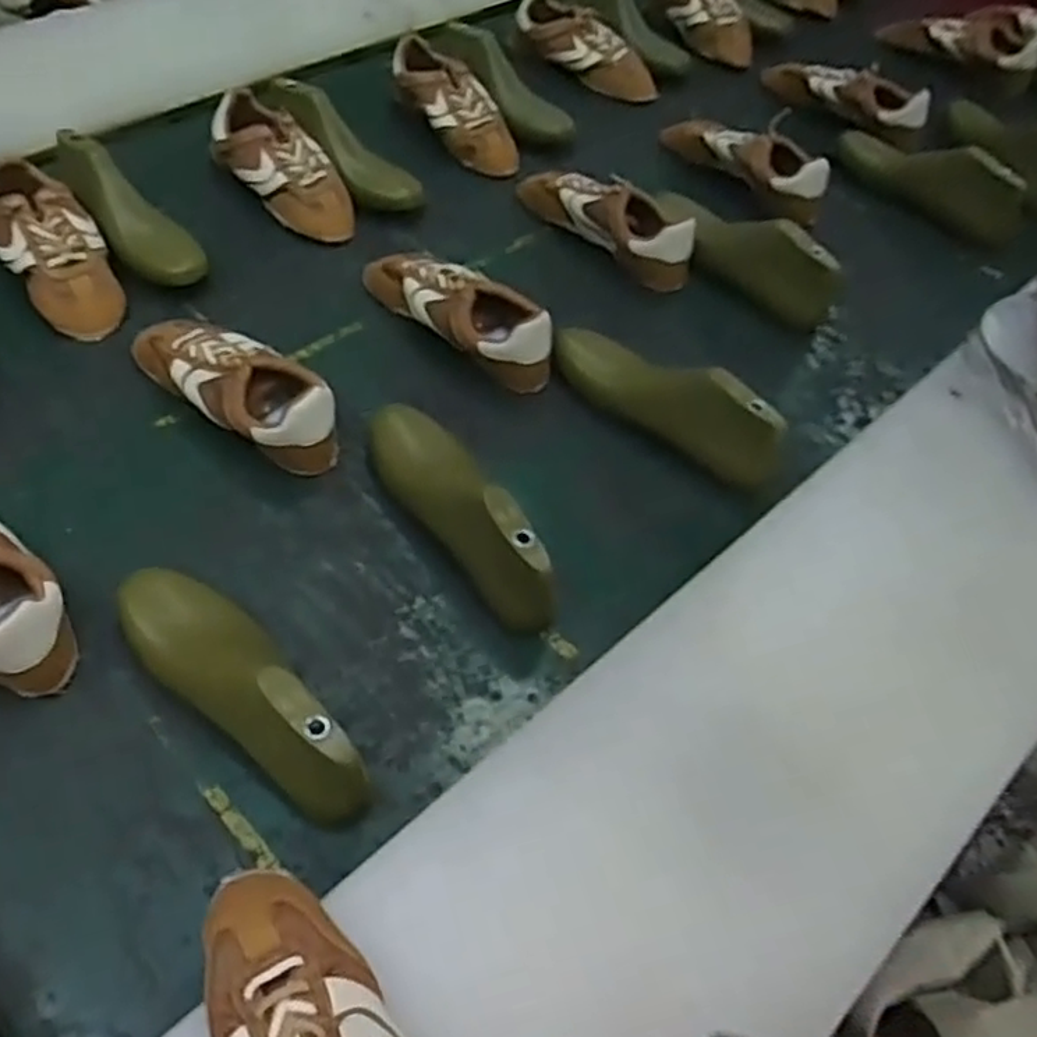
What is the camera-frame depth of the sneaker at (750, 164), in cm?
111.5
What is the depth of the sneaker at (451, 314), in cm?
88.6
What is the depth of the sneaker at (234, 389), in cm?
80.2
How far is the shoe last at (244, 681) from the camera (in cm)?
62.1
